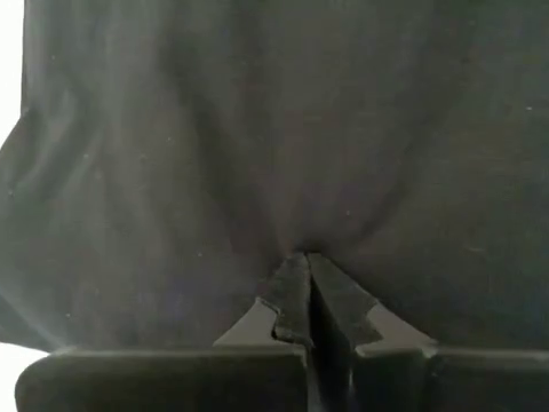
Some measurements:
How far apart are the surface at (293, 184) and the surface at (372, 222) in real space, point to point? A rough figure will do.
About 24 millimetres
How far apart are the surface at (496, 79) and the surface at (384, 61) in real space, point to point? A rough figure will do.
About 25 millimetres
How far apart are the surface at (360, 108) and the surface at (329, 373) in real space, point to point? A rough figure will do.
About 63 millimetres
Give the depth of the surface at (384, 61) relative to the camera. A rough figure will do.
About 91 millimetres
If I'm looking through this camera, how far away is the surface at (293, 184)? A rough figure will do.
About 107 millimetres
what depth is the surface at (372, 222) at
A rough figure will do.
About 100 millimetres
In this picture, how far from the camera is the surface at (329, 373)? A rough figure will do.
About 74 millimetres
